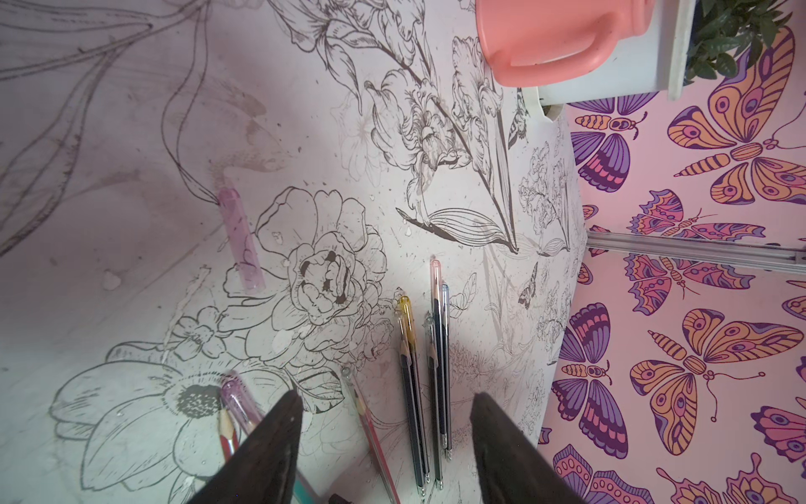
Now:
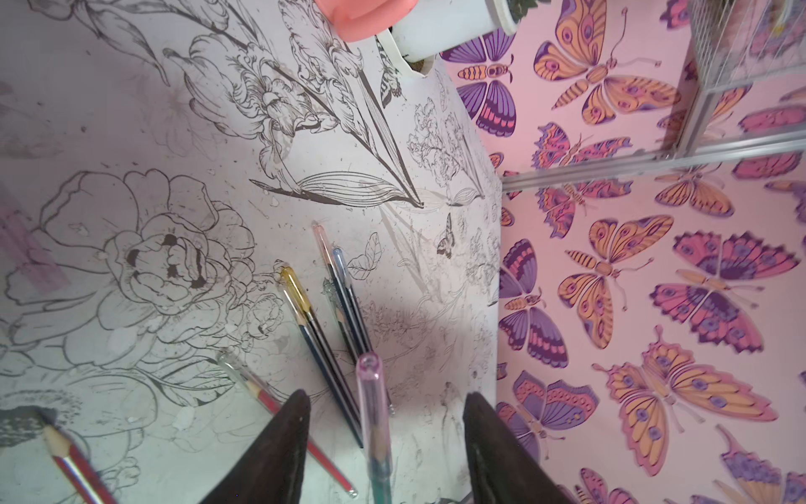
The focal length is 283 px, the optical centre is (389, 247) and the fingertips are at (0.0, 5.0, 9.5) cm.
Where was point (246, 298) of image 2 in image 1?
[369, 320]
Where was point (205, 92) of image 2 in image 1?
[384, 123]
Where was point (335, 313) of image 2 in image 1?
[428, 347]
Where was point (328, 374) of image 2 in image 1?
[412, 406]
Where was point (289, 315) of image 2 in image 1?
[395, 342]
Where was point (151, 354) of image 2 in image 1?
[296, 358]
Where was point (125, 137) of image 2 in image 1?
[323, 159]
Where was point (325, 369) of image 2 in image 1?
[411, 400]
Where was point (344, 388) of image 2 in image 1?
[420, 422]
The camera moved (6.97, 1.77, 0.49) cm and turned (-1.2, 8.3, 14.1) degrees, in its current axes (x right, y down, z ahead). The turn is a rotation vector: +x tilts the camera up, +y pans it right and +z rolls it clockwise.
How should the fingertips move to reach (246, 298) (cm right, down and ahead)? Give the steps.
Same point in image 1: (369, 320)
Lens distortion: small
With the camera's turn undone = (369, 320) rotated by (1.2, -8.3, -14.1) degrees = (346, 323)
Disparity in x = 346 - 246 = 100 px
Pixels from centre = 346 - 389 = -43 px
Depth = (focal length * move right - pixels from centre * move ahead) / disparity = (283 * 6.97 - (-43) * 0.49) / 100 = (1972.51 - (-21.07)) / 100 = 1993.58 / 100 = 19.9 cm
Right of the camera ~ -10.0 cm
Down from the camera ~ 3.4 cm
From the fingertips = (right, down, depth) - fingertips = (-10.0, 3.4, 19.9) - (0.0, 5.0, 9.5) = (-10.0, -1.6, 10.4) cm
Between the fingers? no
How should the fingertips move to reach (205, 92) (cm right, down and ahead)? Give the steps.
Same point in image 1: (384, 123)
Lens distortion: small
With the camera's turn undone = (384, 123) rotated by (1.2, -8.3, -14.1) degrees = (311, 123)
Disparity in x = 311 - 205 = 106 px
Pixels from centre = 311 - 389 = -78 px
Depth = (focal length * move right - pixels from centre * move ahead) / disparity = (283 * 6.97 - (-78) * 0.49) / 106 = (1972.51 - (-38.22)) / 106 = 2010.73 / 106 = 19.0 cm
Right of the camera ~ -12.3 cm
Down from the camera ~ -9.8 cm
From the fingertips = (right, down, depth) - fingertips = (-12.3, -9.8, 19.0) - (0.0, 5.0, 9.5) = (-12.3, -14.8, 9.5) cm
Between the fingers? no
